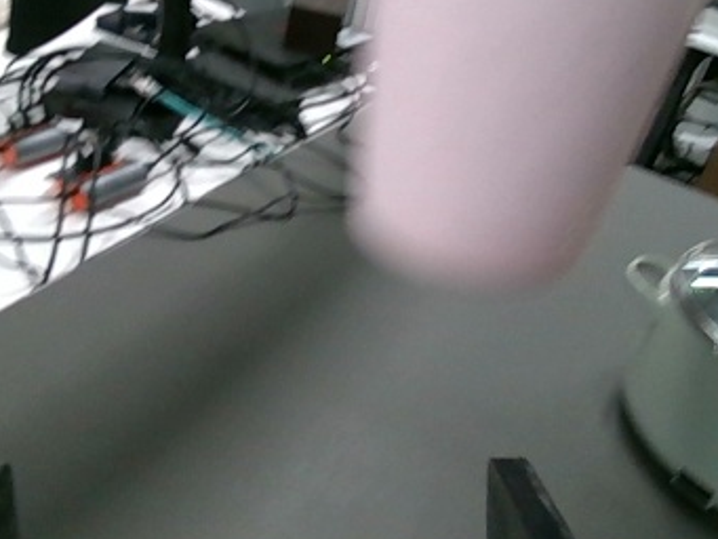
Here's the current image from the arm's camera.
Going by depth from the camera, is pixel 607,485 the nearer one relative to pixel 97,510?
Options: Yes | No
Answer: No
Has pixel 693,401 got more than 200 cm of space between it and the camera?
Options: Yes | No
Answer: No
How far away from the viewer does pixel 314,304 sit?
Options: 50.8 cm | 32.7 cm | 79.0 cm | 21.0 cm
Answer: 79.0 cm
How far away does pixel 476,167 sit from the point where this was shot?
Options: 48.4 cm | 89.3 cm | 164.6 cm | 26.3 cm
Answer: 26.3 cm
